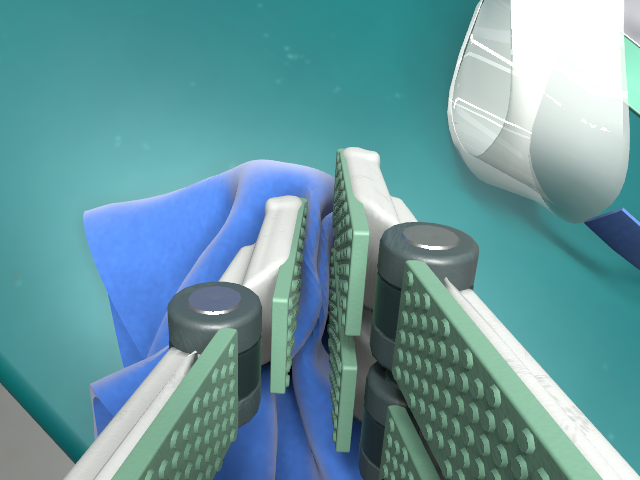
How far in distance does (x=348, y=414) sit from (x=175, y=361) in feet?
0.154

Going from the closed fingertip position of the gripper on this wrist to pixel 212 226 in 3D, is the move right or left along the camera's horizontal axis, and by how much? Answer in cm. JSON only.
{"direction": "left", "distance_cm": 4.0}

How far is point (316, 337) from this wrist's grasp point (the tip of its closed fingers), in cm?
2.3

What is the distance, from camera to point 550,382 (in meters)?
0.087

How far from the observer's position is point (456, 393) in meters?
0.089

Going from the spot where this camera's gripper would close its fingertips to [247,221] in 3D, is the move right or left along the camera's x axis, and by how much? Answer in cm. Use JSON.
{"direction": "left", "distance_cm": 2.4}

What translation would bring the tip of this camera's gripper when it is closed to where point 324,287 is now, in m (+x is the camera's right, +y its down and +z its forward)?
(0.002, 0.008, 0.007)

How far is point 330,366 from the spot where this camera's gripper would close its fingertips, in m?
0.031

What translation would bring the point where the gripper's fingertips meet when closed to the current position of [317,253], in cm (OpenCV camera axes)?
(0.0, -0.3, 0.8)

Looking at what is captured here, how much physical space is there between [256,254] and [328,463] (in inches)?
2.50

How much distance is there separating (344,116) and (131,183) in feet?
0.310

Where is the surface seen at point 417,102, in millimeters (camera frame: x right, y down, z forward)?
(44, -62, 262)

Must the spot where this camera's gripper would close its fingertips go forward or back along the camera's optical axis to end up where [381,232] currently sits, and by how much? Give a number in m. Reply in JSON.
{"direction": "back", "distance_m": 0.043}

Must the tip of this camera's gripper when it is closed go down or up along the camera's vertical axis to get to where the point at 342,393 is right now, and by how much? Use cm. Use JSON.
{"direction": "down", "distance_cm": 2.9}

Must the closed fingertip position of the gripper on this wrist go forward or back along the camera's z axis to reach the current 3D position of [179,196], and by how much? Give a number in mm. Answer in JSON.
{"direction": "forward", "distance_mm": 45}

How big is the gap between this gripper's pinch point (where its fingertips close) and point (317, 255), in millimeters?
15

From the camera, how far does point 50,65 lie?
249 mm

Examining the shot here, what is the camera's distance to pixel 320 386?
171 mm

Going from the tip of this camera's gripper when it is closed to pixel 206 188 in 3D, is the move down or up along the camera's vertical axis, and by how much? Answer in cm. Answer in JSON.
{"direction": "up", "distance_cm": 2.7}

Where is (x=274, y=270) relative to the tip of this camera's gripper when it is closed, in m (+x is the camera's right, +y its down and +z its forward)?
(-0.010, 0.000, -0.034)
